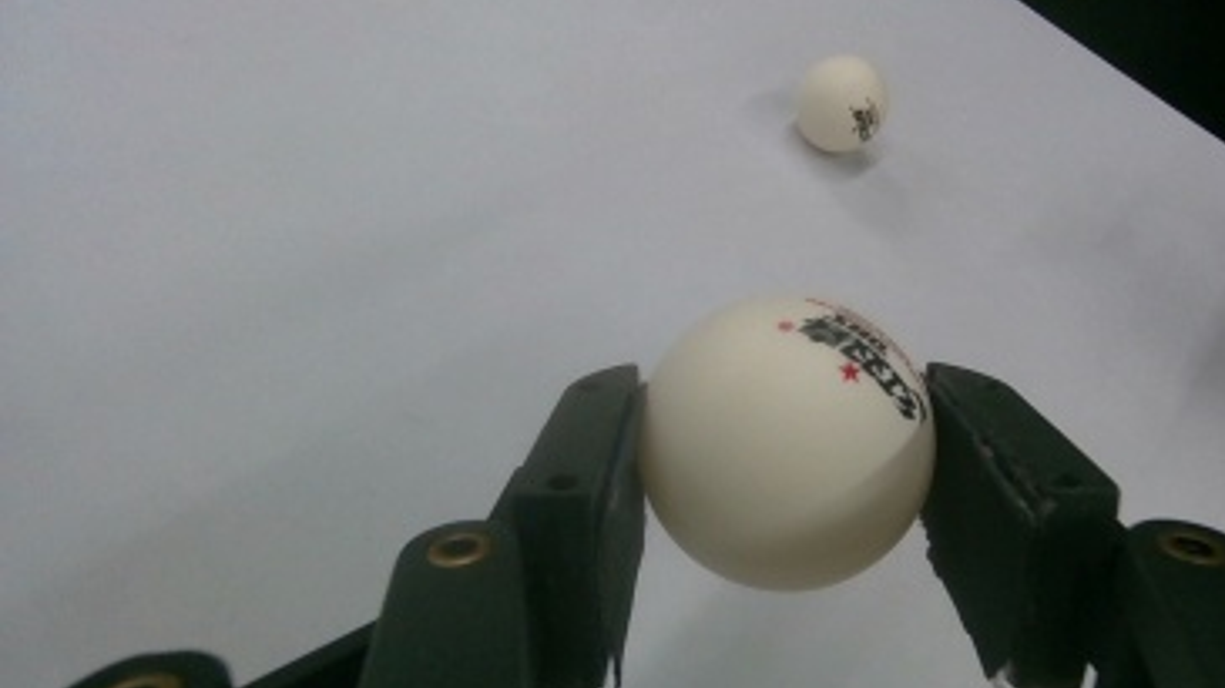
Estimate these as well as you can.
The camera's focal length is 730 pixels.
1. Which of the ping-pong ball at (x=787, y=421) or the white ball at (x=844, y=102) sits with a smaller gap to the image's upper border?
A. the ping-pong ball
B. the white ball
B. the white ball
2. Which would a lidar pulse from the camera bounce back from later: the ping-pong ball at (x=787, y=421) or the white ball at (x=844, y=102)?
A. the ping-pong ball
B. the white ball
B. the white ball
